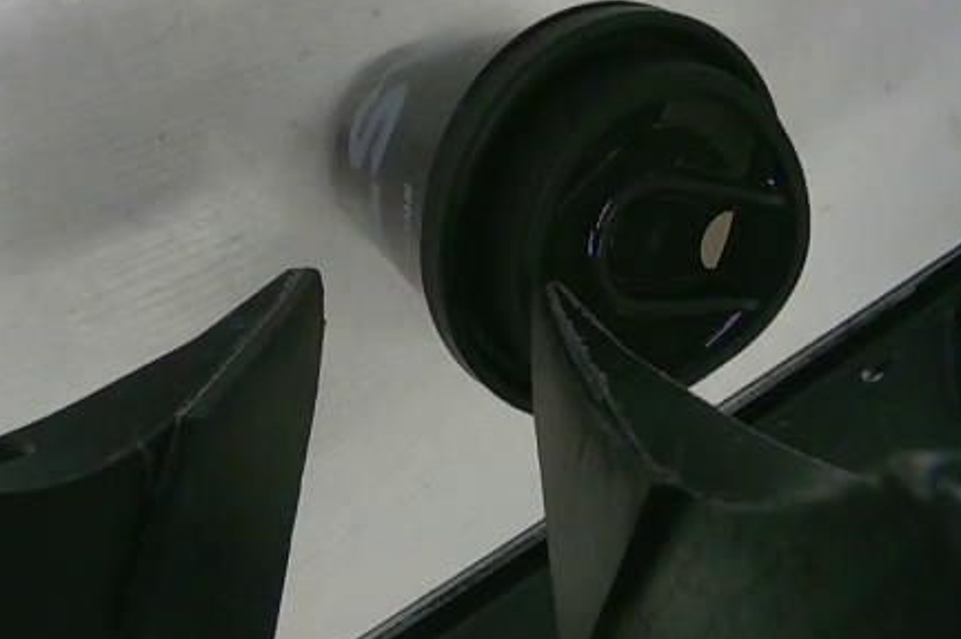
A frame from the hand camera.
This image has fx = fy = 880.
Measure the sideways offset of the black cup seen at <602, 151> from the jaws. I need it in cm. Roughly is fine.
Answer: right by 3 centimetres
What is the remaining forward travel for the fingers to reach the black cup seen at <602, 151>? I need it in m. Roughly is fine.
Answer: 0.03 metres
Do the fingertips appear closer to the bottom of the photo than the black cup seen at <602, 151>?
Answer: yes
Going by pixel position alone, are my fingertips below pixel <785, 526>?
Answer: no
